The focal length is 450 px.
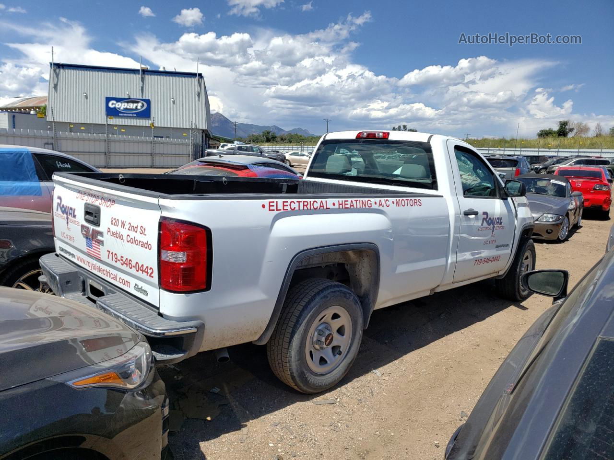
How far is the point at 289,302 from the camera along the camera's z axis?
320 cm

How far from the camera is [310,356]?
130 inches

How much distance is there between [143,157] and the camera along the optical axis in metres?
28.4

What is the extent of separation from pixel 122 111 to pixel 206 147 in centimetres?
895

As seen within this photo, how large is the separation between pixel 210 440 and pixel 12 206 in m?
4.75

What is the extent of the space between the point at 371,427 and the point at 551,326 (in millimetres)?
1864

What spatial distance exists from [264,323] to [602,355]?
2.13 meters

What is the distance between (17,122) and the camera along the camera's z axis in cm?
4062

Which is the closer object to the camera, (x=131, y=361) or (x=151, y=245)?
(x=131, y=361)

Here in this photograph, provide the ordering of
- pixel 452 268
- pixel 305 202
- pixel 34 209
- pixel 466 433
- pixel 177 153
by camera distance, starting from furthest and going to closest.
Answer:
pixel 177 153
pixel 34 209
pixel 452 268
pixel 305 202
pixel 466 433

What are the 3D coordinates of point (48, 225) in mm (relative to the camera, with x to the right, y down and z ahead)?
(-2418, -43, 4168)

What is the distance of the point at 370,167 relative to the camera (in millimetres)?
4938

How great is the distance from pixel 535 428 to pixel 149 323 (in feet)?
6.77

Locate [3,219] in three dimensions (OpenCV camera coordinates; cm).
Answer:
(-274, -10, 404)

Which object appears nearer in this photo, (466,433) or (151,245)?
(466,433)

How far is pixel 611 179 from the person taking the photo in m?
19.7

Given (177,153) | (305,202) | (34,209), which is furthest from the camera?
(177,153)

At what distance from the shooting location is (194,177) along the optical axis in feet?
15.8

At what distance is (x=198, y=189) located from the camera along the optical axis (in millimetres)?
4812

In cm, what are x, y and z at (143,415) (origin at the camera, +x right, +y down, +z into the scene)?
(-70, 80, 192)

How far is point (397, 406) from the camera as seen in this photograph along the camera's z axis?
341cm

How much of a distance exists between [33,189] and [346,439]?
5.46m

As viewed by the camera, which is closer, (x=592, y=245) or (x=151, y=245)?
(x=151, y=245)
